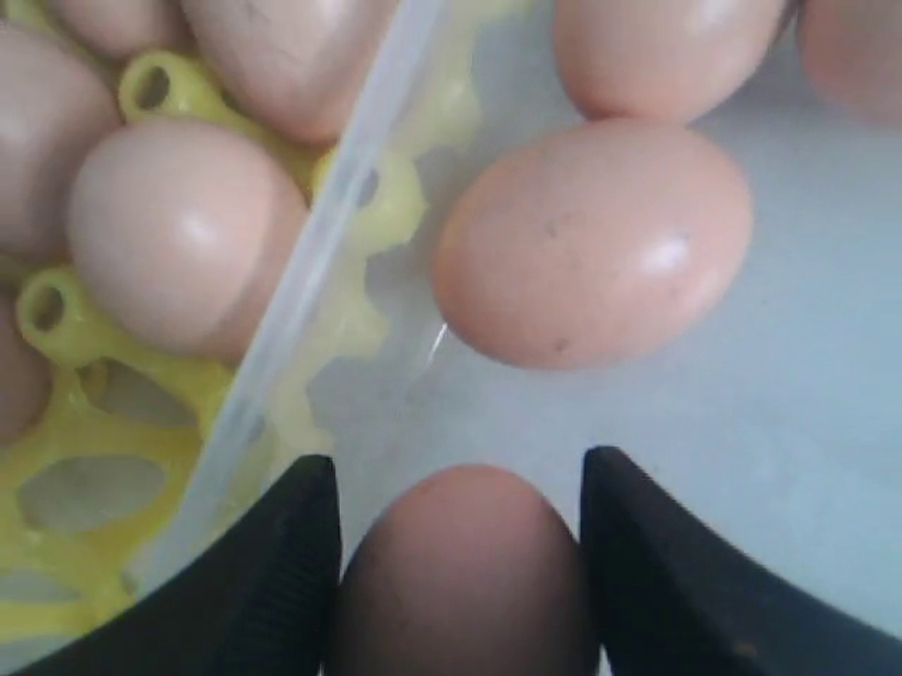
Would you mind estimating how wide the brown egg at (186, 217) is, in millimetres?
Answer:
37mm.
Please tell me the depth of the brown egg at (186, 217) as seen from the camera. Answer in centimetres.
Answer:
10.9cm.
